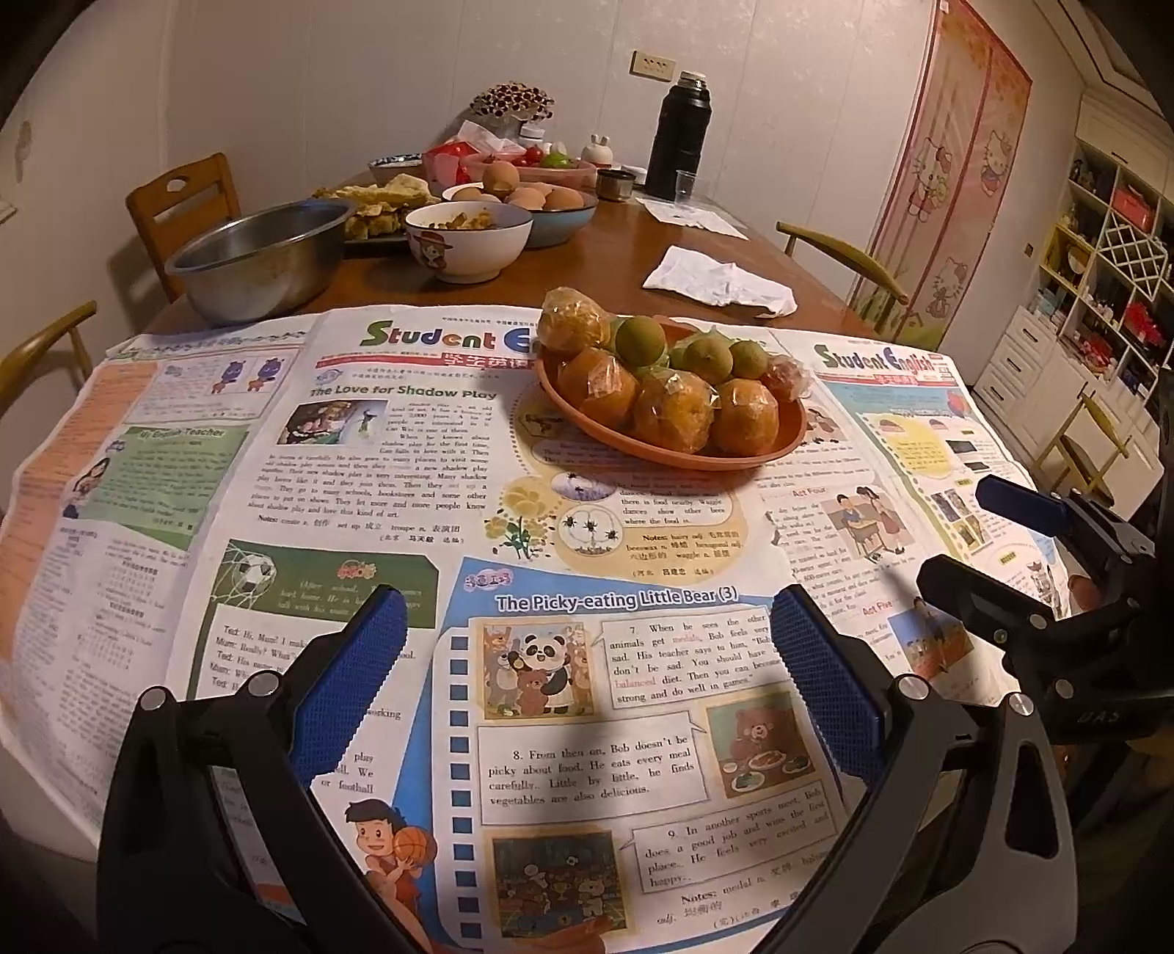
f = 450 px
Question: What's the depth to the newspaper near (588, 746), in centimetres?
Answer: 13.0 centimetres.

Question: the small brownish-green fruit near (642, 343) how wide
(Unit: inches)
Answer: Roughly 1.0 inches.

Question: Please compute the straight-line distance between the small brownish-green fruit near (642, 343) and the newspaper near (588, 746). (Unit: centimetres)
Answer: 18.0 centimetres

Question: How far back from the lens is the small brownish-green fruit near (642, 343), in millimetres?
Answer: Somewhere near 219 millimetres.

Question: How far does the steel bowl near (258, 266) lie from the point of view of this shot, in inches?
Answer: Depth: 9.6 inches.

